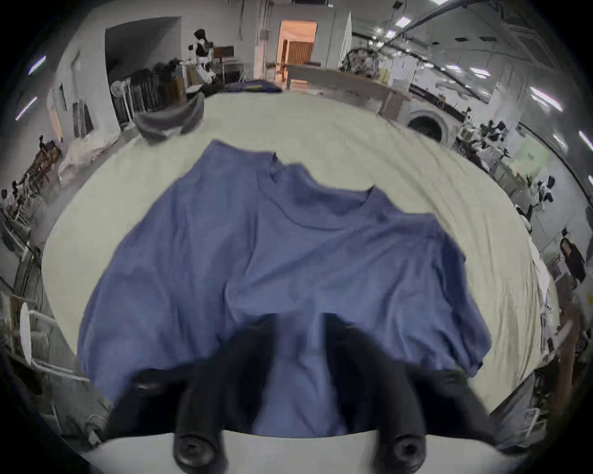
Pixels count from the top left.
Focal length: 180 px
Input: Estimate the camera's range to the point at (x=157, y=184). Answer in inches. Number only.
Output: 8
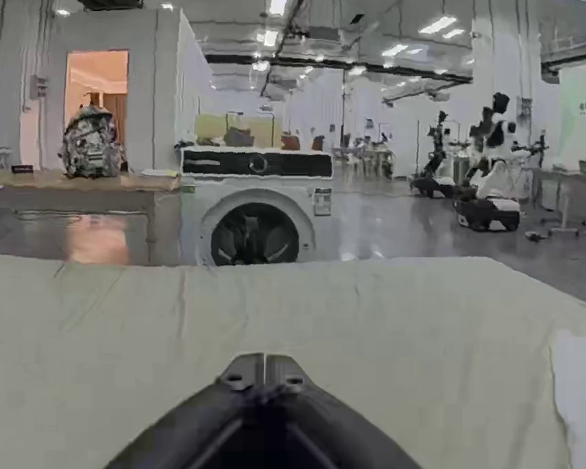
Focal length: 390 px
Input: Estimate the camera's range to the point at (x=508, y=37). Answer in inches. Number only.
Output: 218
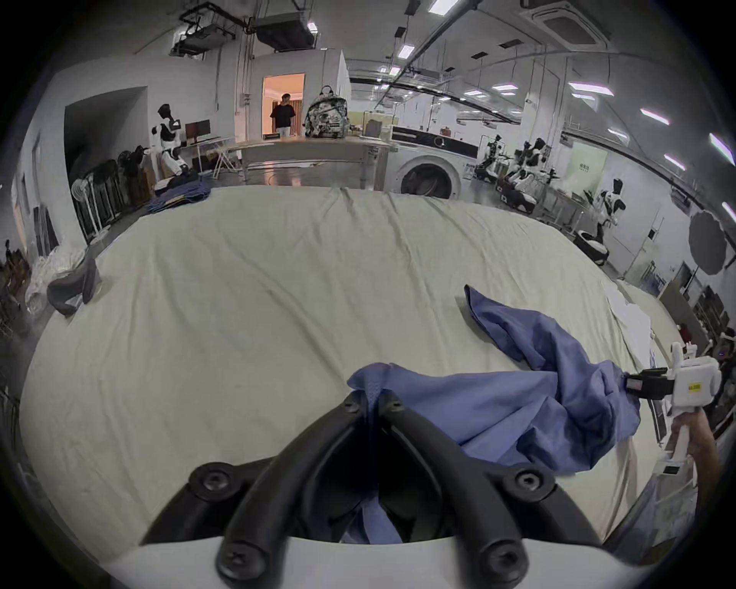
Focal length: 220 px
Input: Estimate the camera's range to the point at (x=253, y=120). Answer in inches. Number only.
Output: 159
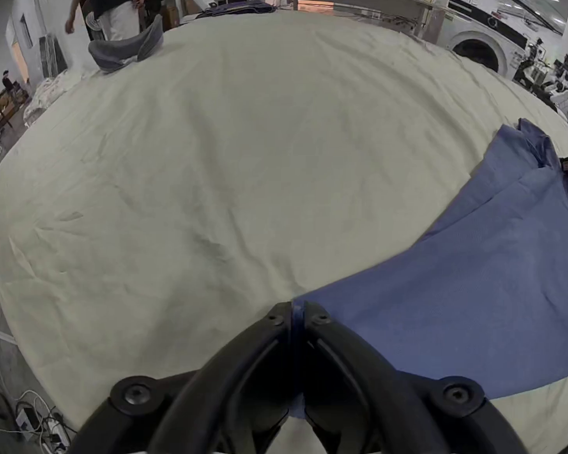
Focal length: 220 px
Input: Estimate the camera's range to the point at (x=305, y=161). Answer in inches. Number only.
Output: 7
